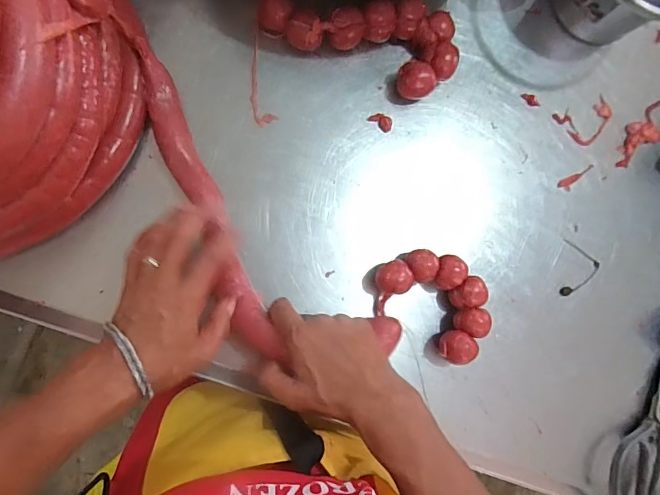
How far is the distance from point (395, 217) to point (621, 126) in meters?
0.27

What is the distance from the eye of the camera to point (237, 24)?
53.8cm

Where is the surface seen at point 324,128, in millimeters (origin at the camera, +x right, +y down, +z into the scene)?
(-8, -122, 467)

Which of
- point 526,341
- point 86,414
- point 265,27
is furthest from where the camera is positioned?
point 526,341

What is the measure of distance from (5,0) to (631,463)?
2.305 ft

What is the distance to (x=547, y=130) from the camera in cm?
51.9

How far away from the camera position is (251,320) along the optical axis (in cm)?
40.3

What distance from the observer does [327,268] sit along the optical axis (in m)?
0.46

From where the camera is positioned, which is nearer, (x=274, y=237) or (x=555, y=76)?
(x=274, y=237)

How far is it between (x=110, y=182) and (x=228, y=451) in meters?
0.27

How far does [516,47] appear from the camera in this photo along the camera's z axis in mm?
519

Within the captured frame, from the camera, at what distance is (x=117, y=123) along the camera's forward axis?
398mm

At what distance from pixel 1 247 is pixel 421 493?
0.41 m

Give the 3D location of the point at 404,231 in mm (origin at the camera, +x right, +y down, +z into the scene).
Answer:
(78, -16, 488)

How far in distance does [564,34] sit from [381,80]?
0.730ft

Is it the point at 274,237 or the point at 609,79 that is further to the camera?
the point at 609,79

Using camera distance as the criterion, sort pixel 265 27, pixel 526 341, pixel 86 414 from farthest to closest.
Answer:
pixel 526 341, pixel 265 27, pixel 86 414

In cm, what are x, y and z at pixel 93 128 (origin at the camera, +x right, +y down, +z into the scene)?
(-19.8, -9.9, 35.9)

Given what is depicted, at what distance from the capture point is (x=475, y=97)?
0.50 metres

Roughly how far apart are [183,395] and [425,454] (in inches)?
11.33

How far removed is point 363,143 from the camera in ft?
1.56

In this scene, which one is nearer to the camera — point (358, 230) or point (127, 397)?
point (127, 397)

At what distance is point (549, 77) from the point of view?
20.59 inches
